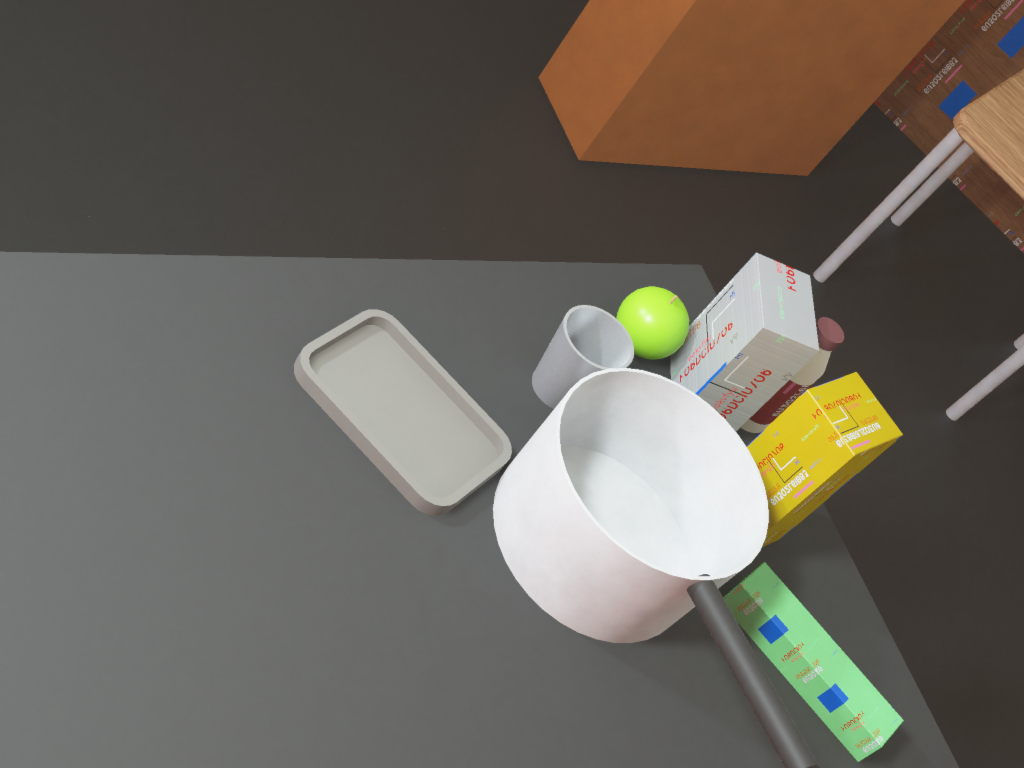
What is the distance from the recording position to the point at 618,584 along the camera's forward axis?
114.7 centimetres

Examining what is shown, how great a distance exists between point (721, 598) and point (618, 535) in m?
0.166

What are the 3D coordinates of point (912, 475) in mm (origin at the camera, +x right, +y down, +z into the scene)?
(749, 171, 2770)

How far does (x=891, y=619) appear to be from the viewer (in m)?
2.510

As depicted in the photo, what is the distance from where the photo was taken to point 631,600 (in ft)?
3.803

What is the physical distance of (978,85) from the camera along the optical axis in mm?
3376

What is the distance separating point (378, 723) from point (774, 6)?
6.307ft

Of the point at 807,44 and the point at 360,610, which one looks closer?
the point at 360,610

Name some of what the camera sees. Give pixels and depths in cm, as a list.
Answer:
- box (749, 340): 131.8 cm
- cup (591, 341): 134.6 cm

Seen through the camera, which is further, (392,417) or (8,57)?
(8,57)

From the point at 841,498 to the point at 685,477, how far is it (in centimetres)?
140.1

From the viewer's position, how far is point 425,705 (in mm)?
1095

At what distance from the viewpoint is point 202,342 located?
1.194 meters

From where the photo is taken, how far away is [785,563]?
1366mm

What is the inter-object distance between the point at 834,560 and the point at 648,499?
0.682 feet

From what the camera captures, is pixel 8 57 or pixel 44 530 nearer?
pixel 44 530

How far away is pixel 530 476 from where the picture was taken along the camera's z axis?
1.183 m

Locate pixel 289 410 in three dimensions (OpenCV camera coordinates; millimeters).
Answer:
(-180, 21, 1196)
